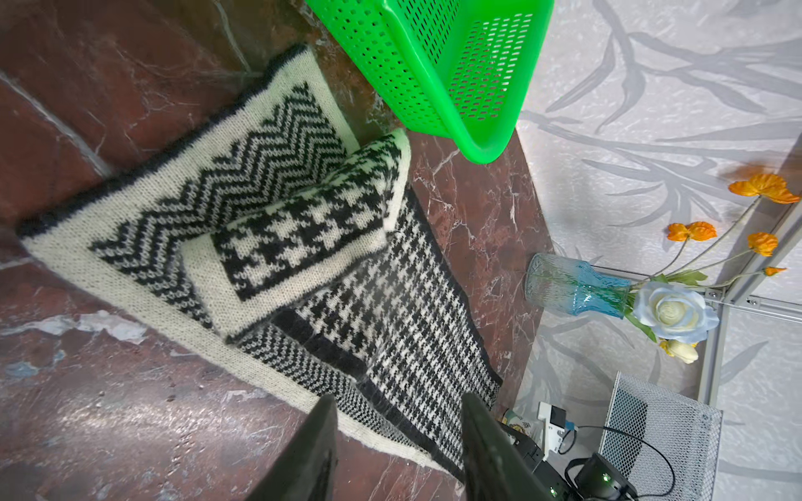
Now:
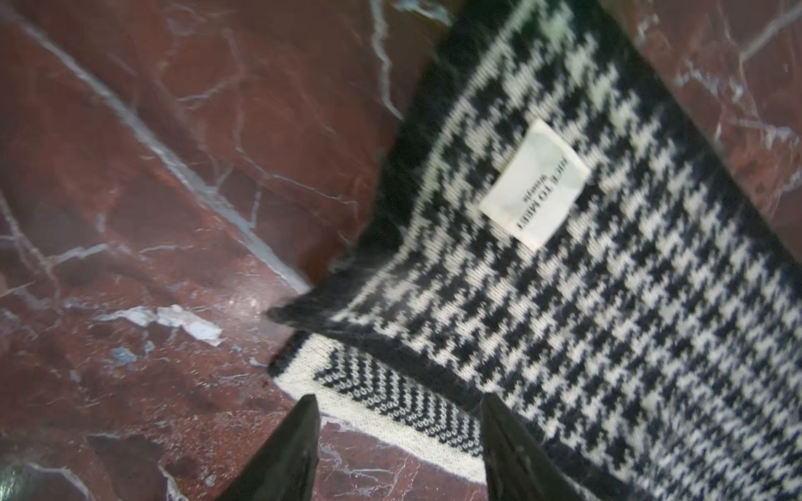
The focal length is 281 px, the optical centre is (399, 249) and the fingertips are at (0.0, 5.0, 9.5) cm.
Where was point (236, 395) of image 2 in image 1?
[149, 389]
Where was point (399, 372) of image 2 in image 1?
[282, 330]
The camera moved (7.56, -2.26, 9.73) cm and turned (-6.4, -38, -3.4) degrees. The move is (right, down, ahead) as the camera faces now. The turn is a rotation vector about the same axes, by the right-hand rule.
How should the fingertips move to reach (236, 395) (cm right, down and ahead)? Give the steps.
Match in image 1: (149, 389)
Lens distortion: small
With the camera's turn undone = (149, 389) rotated by (6.4, 38, 3.4) degrees = (380, 316)
Disparity in x = 380 − 236 = 144 px
Pixels from centre = 380 − 399 = -19 px
Depth = (focal length × move right − pixels from centre × move ahead) ÷ disparity = (281 × 7.56 − (-19) × 9.73) ÷ 144 = (2124.36 − (-184.87)) ÷ 144 = 2309.23 ÷ 144 = 16.0 cm
Right of the camera ≈ -9.3 cm
Down from the camera ≈ 7.8 cm
Offset = (right, down, depth) − fingertips = (-9.3, 7.8, 16.0) − (0.0, 5.0, 9.5) = (-9.3, 2.8, 6.5) cm
Between the fingers? no
